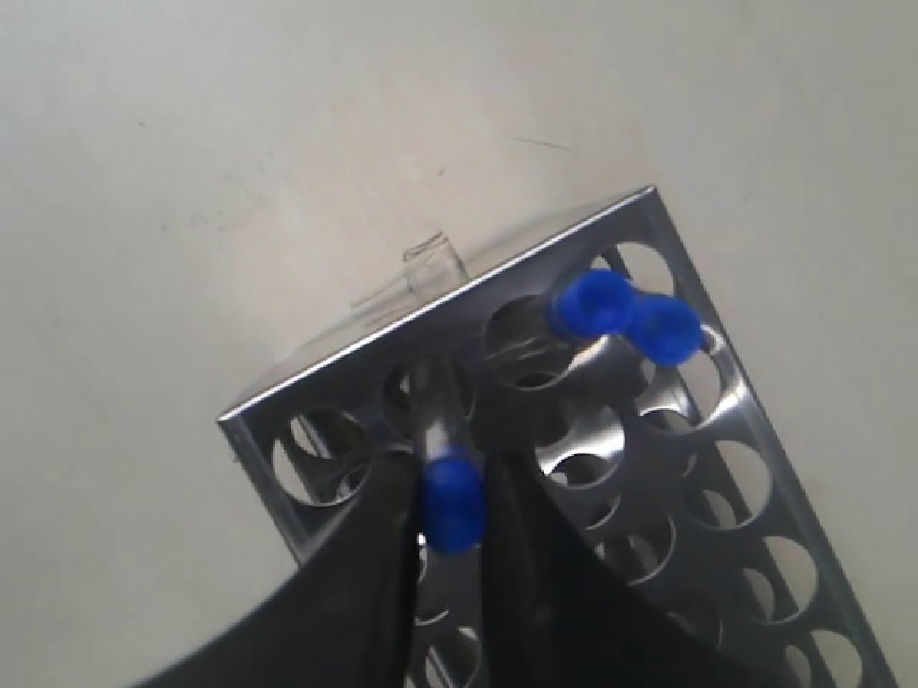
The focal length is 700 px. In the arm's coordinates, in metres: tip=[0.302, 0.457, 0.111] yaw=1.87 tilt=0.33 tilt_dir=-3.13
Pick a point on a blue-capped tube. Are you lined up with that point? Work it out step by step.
Blue-capped tube: at (452, 505)
Spot straight below the gripper: (454, 502)
Offset right in the image: about -0.001 m
Offset up in the image: about 0.003 m
Image right, in the arm's axes = (cos(yaw), sin(yaw)) = (cos(1.87), sin(1.87)) = (-0.295, 0.956)
Image up, in the arm's axes = (-sin(yaw), cos(yaw)) = (-0.956, -0.295)
Move = offset right * image right + offset up * image up = -0.001 * (-0.295, 0.956) + 0.003 * (-0.956, -0.295) = (-0.003, -0.002) m
New position = tip + move = (0.302, 0.457) + (-0.003, -0.002) = (0.299, 0.455) m
Distance to move = sqrt((-0.003)^2 + (-0.002)^2) = 0.004 m
Lined up (within 0.02 m)? 0.004 < 0.02, so yes
